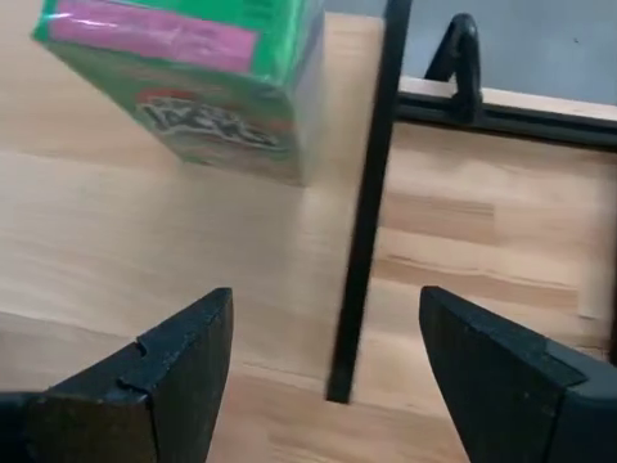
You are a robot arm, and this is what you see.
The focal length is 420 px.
Q: If I'm looking through this camera, how far away is point (270, 154)? (in centimeters) Digits only.
A: 17.6
Q: Which lies at the greater depth: point (415, 364) or point (378, 148)?
A: point (415, 364)
Q: How long would a straight line from point (415, 364) to point (549, 57) be? (in centimeters) Digits only.
A: 132.3
Q: Work out which of point (397, 216) and point (208, 426) is closer to the camera.
A: point (208, 426)
Q: Which object lies further away from the lens, point (549, 57) or point (509, 167)?
A: point (549, 57)
Q: Find the distance between point (208, 426) and point (397, 216). (in centimeters) Digits only.
A: 30.2
